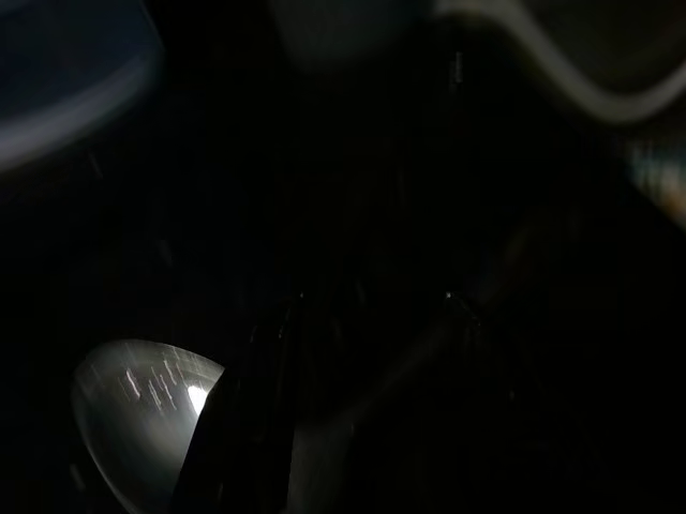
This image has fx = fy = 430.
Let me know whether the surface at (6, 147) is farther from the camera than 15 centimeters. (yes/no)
yes
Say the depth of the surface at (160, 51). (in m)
Depth: 0.366 meters.
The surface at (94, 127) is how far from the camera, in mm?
324 millimeters or so.
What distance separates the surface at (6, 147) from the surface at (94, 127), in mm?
60 millimeters
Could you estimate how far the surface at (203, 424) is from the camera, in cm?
7.2 centimeters.
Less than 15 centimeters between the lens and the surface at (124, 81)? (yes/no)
no
